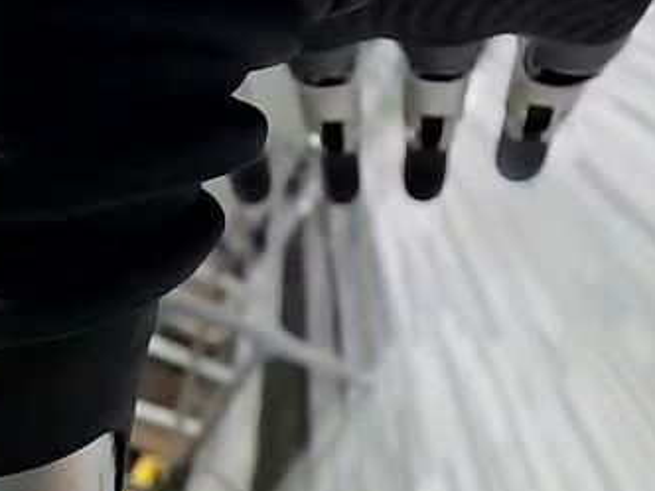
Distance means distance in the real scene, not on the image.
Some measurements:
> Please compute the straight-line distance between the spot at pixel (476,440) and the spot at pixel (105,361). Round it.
They're about 39 inches apart.
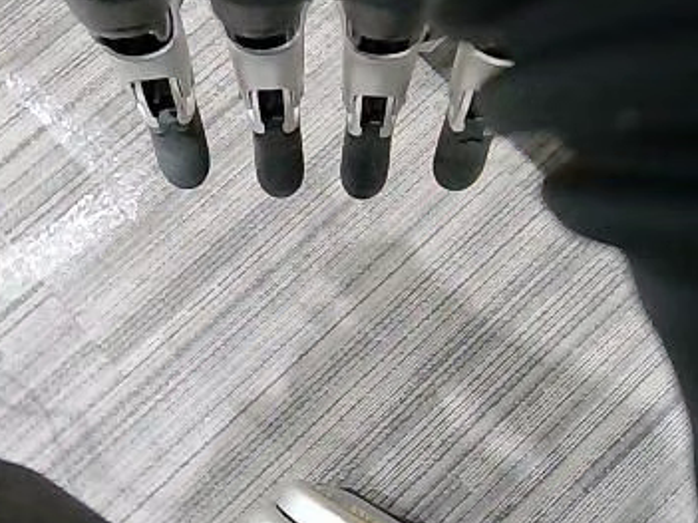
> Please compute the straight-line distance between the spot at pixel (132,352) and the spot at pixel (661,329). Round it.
They're about 24 inches apart.
